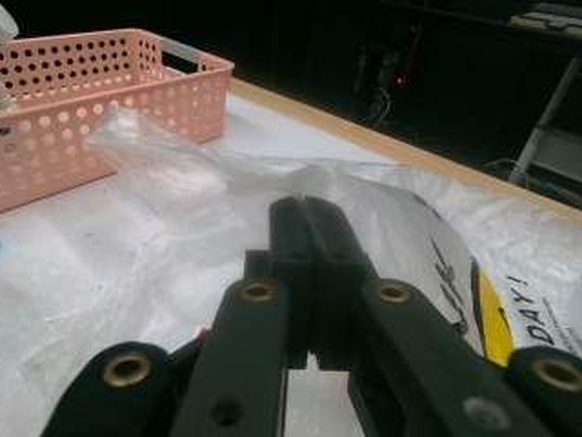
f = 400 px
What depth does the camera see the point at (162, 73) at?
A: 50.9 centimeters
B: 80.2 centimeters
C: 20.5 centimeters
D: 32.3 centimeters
A
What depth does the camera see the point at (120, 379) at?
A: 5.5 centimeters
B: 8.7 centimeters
A
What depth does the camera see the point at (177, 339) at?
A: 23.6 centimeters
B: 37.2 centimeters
A
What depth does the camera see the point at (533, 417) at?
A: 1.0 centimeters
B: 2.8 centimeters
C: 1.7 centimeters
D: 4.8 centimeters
D
